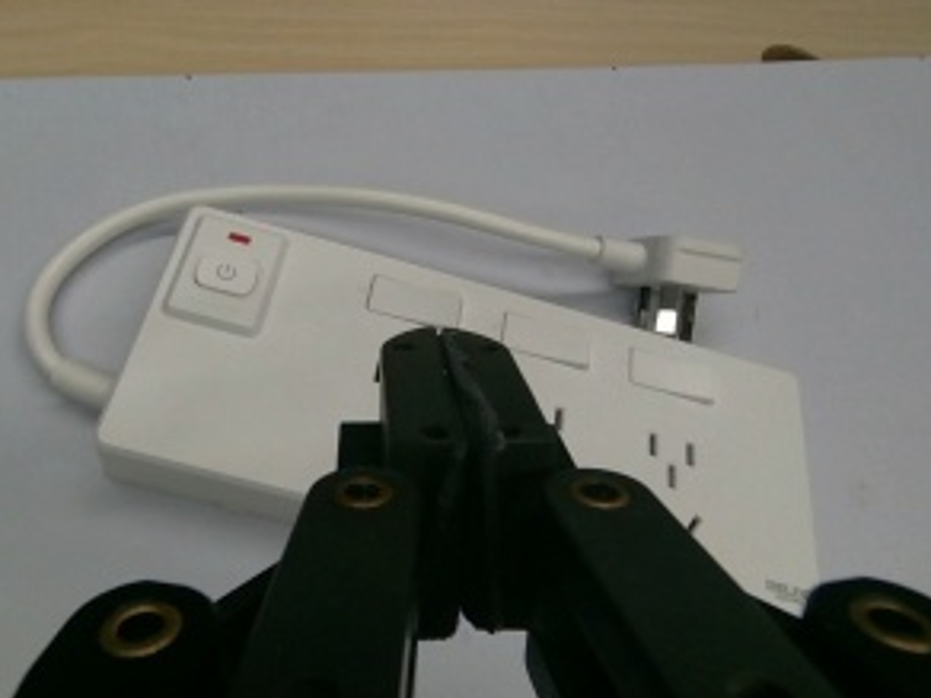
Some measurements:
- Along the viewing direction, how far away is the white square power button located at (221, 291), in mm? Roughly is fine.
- 205 millimetres
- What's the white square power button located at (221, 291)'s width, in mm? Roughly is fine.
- 27 millimetres
